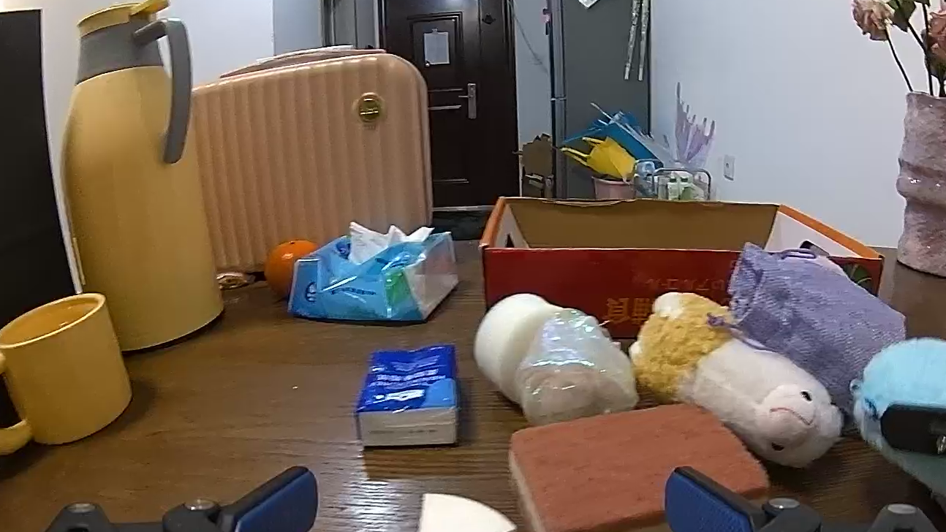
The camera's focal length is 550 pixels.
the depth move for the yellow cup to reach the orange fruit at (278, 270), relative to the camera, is farther
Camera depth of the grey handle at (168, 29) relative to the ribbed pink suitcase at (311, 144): closer.
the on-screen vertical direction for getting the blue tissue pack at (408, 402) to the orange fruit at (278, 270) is up
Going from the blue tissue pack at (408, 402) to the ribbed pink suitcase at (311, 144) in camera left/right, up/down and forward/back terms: 5.7 inches left, 9.3 inches up and 9.5 inches forward.
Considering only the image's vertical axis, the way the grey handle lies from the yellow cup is up.
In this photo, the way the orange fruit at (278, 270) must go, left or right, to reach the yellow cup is left.
